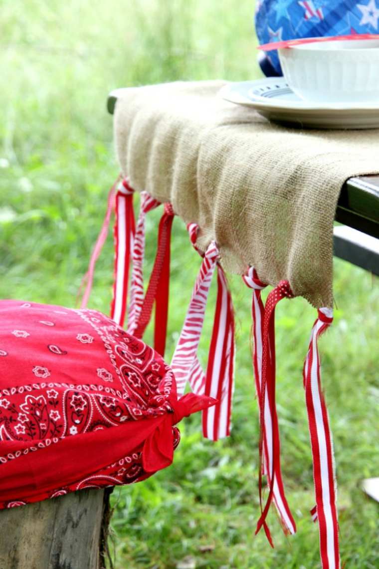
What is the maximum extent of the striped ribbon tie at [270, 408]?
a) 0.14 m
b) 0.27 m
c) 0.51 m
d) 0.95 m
b)
